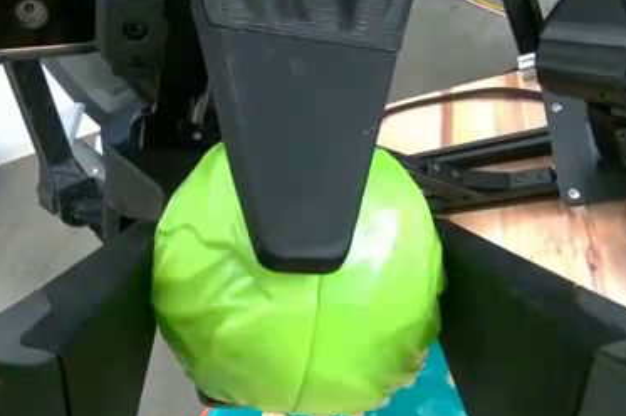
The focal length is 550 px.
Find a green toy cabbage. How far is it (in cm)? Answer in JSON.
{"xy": [304, 344], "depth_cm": 8.3}
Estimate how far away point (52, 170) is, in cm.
69.4
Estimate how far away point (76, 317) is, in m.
0.068
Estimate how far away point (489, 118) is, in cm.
59.9
